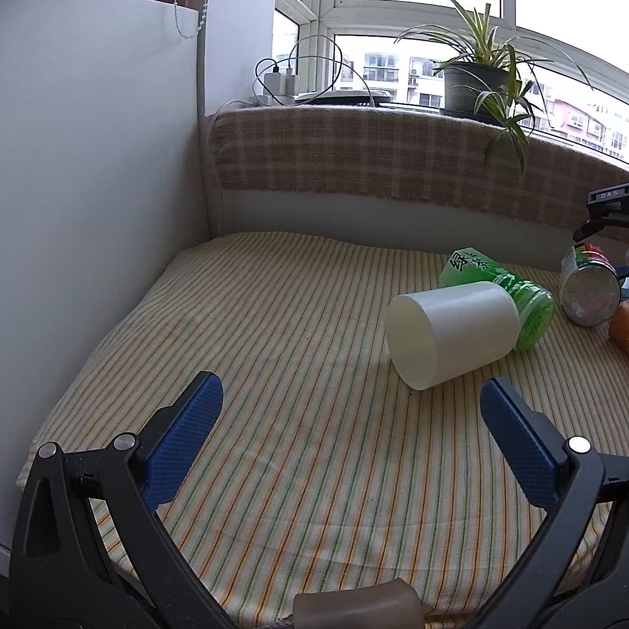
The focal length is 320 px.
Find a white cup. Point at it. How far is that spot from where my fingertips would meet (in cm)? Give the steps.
Where the fingertips would meet: pixel (348, 371), depth ≈ 13.1 cm
White cup: pixel (442, 334), depth ≈ 19.4 cm
Ahead = object depth − fingertip depth = 19.4 − 13.1 = 6.3 cm
Right of the fingertips ≈ 6.0 cm
Down from the fingertips ≈ -0.5 cm
Total distance = √(ahead² + right² + down²) = √(6.3² + 6.0² + (-0.5)²) = 8.7 cm
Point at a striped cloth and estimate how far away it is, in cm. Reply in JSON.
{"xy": [331, 475], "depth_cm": 16.9}
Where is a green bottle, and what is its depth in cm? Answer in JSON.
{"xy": [468, 265], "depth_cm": 29.7}
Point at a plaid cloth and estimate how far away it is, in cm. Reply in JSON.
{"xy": [391, 155], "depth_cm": 40.8}
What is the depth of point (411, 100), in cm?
102.8
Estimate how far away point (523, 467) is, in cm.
6.9
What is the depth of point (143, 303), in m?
0.299
